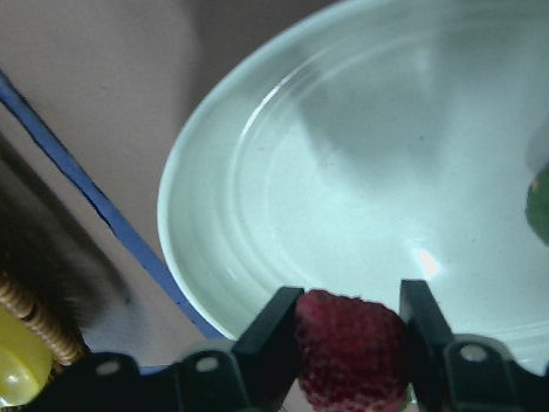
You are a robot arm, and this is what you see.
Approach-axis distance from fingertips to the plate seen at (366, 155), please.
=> Roughly 1.5 cm
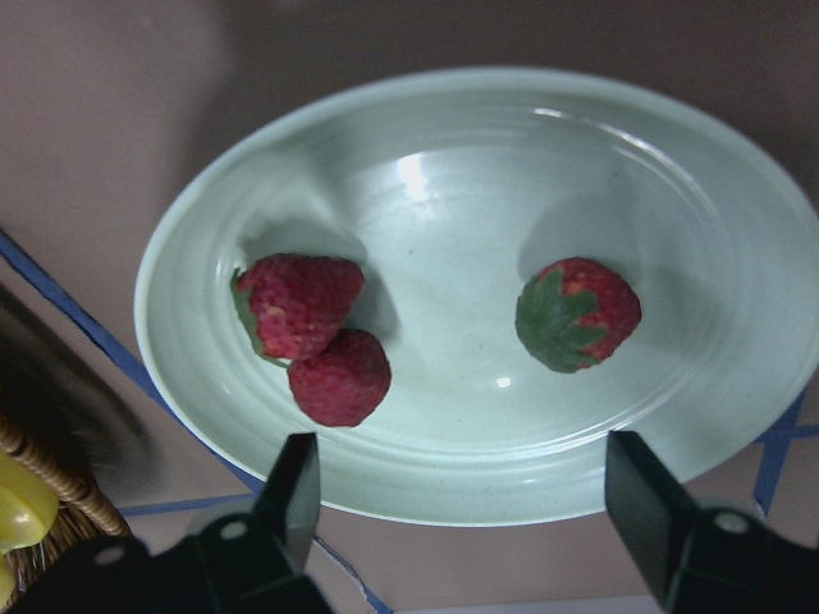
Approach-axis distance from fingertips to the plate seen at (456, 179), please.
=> Roughly 0.6 cm
